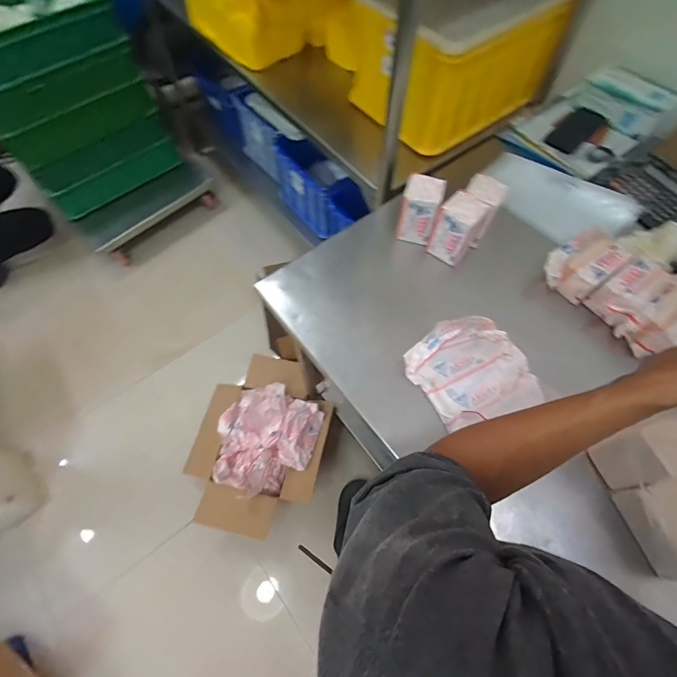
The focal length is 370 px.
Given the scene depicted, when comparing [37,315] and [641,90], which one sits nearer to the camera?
[641,90]

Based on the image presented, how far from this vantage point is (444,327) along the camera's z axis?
26.68 inches

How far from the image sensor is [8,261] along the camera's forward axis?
183.6 cm

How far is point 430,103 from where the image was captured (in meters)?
0.953

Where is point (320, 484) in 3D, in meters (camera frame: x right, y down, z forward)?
(-0.063, 0.508, 1.293)

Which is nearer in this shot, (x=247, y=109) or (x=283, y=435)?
(x=283, y=435)

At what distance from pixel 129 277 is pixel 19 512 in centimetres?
118.7

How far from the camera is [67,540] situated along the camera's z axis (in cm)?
135.7

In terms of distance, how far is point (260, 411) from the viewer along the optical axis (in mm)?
1288

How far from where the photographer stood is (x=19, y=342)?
1.740 m

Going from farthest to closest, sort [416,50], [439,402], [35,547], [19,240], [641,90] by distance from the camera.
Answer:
[19,240]
[35,547]
[641,90]
[416,50]
[439,402]

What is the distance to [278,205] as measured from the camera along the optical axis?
1.727m

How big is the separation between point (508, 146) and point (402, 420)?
0.800 metres

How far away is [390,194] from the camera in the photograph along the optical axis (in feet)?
2.951

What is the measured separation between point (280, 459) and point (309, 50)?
1.314 metres

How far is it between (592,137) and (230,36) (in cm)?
118.0

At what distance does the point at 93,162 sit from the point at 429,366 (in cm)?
203.6

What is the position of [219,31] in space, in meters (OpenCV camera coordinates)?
(-0.401, -1.037, 1.251)

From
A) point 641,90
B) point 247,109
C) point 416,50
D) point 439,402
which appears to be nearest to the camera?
point 439,402

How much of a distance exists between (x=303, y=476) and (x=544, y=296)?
91.1 centimetres

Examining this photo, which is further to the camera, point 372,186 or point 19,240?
point 19,240

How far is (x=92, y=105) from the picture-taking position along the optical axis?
170.5cm

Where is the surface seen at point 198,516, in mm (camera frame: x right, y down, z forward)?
(-447, 571, 1186)
